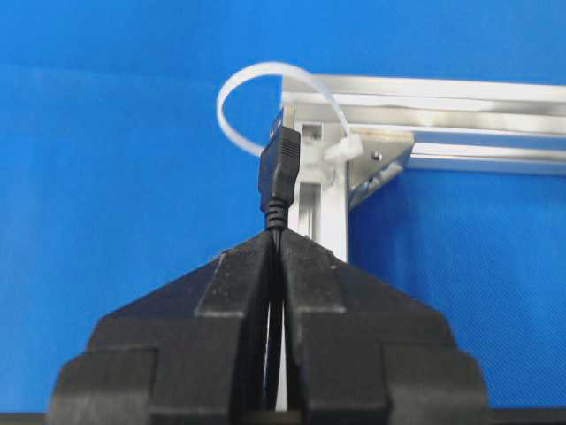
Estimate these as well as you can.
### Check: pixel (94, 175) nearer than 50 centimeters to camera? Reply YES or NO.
YES.

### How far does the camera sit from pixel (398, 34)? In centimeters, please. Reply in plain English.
Seen from the camera, pixel (398, 34) lies at a depth of 31.8 centimeters.

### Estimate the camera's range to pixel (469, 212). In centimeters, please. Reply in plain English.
The estimated depth of pixel (469, 212) from the camera is 25.4 centimeters.

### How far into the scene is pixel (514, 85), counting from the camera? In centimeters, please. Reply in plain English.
From the viewpoint of this photo, pixel (514, 85) is 25.1 centimeters away.

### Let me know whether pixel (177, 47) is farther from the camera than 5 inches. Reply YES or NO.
YES.

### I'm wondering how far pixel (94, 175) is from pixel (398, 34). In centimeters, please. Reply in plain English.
The estimated distance from pixel (94, 175) to pixel (398, 34) is 18.0 centimeters.

